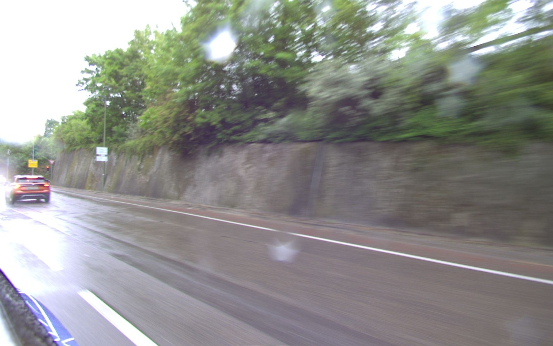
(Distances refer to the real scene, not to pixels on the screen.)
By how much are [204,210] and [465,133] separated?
9346 mm

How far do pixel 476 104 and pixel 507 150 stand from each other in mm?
1370

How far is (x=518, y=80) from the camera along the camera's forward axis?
17.4 feet

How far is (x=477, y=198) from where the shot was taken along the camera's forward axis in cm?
577

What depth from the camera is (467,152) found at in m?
6.11

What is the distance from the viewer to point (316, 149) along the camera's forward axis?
29.6ft

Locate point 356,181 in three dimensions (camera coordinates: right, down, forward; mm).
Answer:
(2290, 245, 7809)

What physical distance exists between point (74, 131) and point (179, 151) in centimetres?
3330

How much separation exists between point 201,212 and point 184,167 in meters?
4.06

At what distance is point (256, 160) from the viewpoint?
11017 millimetres

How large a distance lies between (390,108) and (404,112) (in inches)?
29.3

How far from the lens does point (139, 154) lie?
20038 millimetres

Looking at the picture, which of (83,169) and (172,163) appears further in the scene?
(83,169)

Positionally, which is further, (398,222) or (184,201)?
(184,201)

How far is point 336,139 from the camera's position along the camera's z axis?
8.72 meters

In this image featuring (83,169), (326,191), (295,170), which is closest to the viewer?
(326,191)

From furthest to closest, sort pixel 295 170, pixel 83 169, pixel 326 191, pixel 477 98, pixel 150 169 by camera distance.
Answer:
pixel 83 169 → pixel 150 169 → pixel 295 170 → pixel 326 191 → pixel 477 98

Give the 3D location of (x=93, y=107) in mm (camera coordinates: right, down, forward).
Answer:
(-15989, -5609, 25743)

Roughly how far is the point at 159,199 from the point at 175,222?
6.97ft

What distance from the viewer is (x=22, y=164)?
2681 inches

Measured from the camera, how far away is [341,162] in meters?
8.33

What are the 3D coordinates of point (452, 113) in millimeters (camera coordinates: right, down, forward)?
(4341, -1364, 6931)
